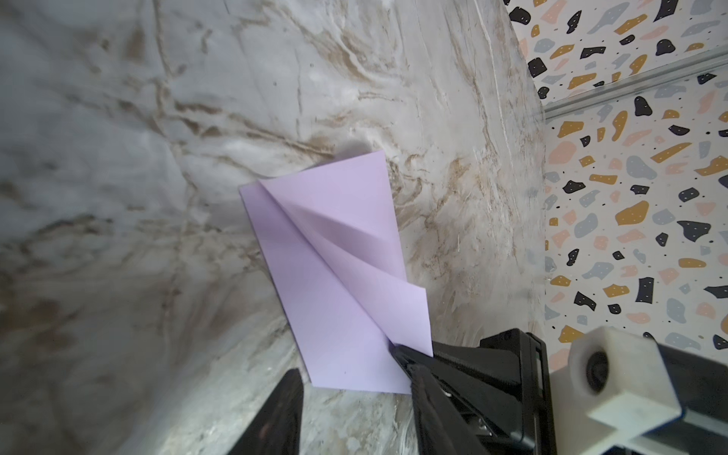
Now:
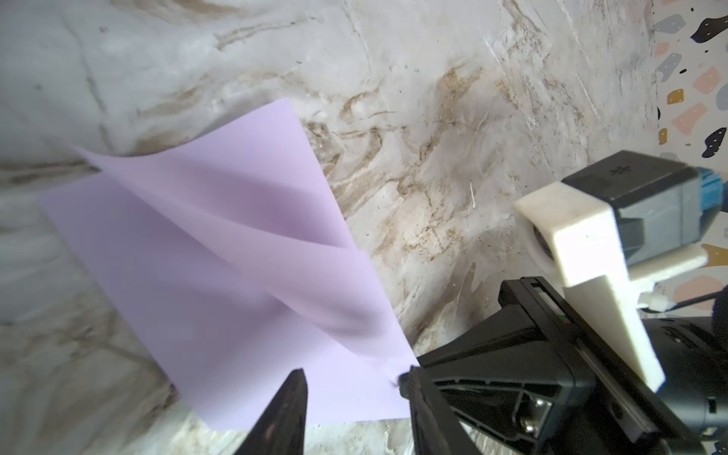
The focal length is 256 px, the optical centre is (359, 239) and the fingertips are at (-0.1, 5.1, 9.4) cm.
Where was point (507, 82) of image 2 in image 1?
[480, 178]
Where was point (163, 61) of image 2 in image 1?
[333, 95]
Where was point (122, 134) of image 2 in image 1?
[305, 129]
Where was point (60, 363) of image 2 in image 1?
[237, 271]
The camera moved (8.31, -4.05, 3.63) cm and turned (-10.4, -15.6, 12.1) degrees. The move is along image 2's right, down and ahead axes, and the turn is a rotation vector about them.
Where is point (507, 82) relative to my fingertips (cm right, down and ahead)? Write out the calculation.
Match in image 1: (480, 178)
Lens distortion: small
Without the rotation = (480, 178) rotated by (10.4, 15.6, -12.1) degrees = (569, 68)
Shift in x = 569 - 507 = 62 px
Pixels from centre = 569 - 359 = 210 px
Depth = (focal length * move right - pixels from centre * move ahead) / shift = (256 * 8.31 - 210 * 3.63) / 62 = (2127.36 - 762.3) / 62 = 1365.06 / 62 = 22.0 cm
Right of the camera: about 12.8 cm
Down from the camera: about -12.6 cm
From the fingertips = (right, down, depth) - fingertips = (12.8, -12.6, 22.0) - (-0.1, 5.1, 9.4) = (12.9, -17.7, 12.6) cm
Would closing now pinch that exact spot? no
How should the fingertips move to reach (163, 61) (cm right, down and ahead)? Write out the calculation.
Match in image 1: (333, 95)
Lens distortion: small
Without the rotation = (333, 95) rotated by (10.4, 15.6, -12.1) degrees = (365, 30)
Shift in x = 365 - 163 = 202 px
Pixels from centre = 365 - 359 = 6 px
Depth = (focal length * move right - pixels from centre * move ahead) / shift = (256 * 8.31 - 6 * 3.63) / 202 = (2127.36 - 21.78) / 202 = 2105.58 / 202 = 10.4 cm
Right of the camera: about -7.9 cm
Down from the camera: about -6.8 cm
From the fingertips = (right, down, depth) - fingertips = (-7.9, -6.8, 10.4) - (-0.1, 5.1, 9.4) = (-7.8, -11.9, 1.0) cm
Would closing now pinch that exact spot? no
